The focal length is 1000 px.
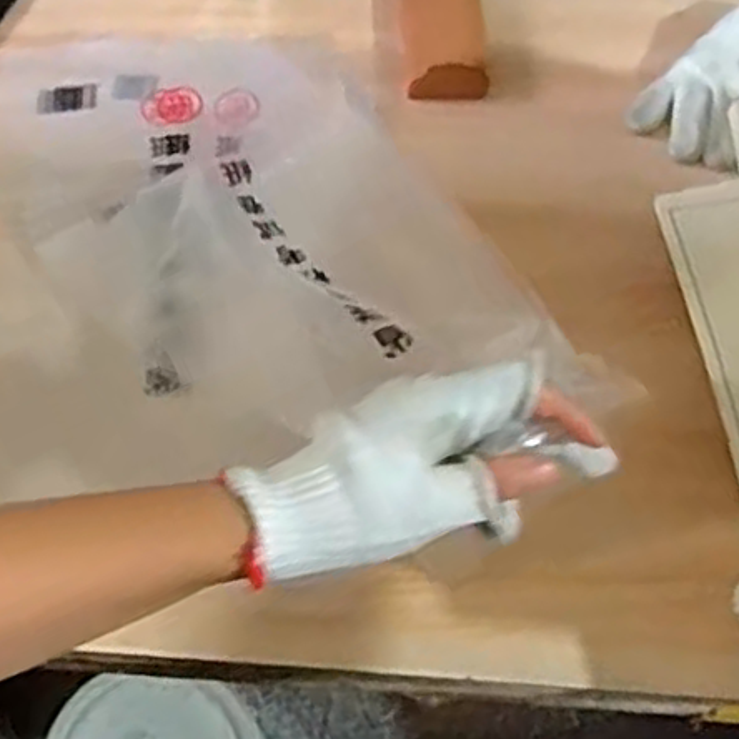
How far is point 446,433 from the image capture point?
0.41m

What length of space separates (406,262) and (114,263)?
0.21 meters

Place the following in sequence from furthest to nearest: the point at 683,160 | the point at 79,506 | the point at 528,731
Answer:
the point at 528,731 > the point at 683,160 > the point at 79,506

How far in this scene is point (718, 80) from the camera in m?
0.81

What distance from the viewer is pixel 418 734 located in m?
1.34

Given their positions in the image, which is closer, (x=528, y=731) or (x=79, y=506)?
(x=79, y=506)

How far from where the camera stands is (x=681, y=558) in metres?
0.64

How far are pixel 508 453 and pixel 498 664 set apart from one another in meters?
0.22

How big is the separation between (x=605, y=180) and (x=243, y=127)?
28.0 cm

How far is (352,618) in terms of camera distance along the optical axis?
603mm

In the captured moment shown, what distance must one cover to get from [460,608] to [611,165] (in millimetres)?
377

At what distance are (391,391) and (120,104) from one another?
506 mm

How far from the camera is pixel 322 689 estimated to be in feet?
4.54

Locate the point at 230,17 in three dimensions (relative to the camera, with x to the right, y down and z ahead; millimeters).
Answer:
(-122, -303, 871)

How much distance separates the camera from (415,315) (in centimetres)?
68.1

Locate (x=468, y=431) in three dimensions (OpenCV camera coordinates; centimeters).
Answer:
(3.9, 2.6, 41.4)

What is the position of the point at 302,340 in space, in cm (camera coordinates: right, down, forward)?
(-4.7, -1.9, 67.4)

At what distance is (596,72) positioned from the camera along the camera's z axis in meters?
0.84

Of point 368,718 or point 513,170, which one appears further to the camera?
point 368,718

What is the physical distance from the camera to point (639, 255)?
0.75 meters

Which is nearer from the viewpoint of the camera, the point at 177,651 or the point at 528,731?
the point at 177,651

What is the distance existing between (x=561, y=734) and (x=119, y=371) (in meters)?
0.90

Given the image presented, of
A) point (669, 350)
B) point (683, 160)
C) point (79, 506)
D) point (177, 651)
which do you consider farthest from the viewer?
point (683, 160)
